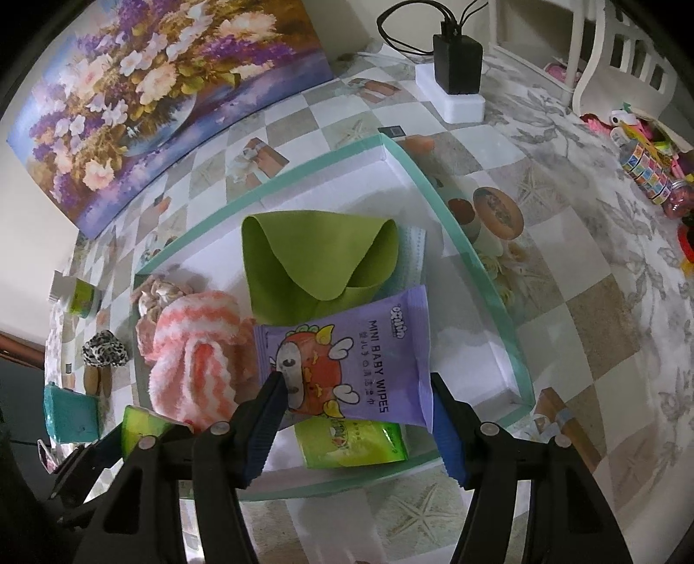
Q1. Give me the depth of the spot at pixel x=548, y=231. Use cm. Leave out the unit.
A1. 16.8

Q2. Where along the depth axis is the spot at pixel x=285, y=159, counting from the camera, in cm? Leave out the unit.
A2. 24.8

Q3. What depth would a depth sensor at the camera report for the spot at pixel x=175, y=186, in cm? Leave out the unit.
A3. 29.7

